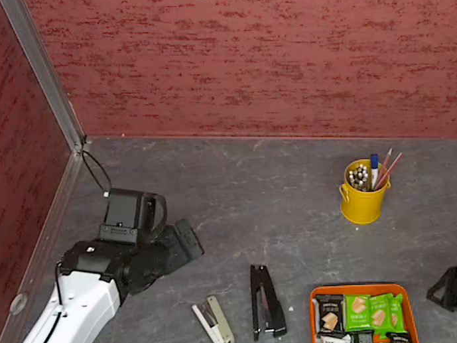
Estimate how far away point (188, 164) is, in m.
1.185
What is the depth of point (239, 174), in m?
1.168
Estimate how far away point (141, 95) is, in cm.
116.8
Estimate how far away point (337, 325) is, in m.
0.891
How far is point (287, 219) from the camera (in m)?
1.092
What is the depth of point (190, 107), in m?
1.193
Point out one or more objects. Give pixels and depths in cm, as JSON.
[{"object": "beige small stapler", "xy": [217, 329], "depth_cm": 88.9}, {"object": "black stapler", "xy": [268, 318], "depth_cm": 90.8}, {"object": "pens in bucket", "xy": [373, 175], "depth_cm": 104.0}]
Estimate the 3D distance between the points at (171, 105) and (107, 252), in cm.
68.3
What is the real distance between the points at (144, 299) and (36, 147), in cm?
43.8
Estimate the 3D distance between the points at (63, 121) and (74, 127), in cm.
3.3
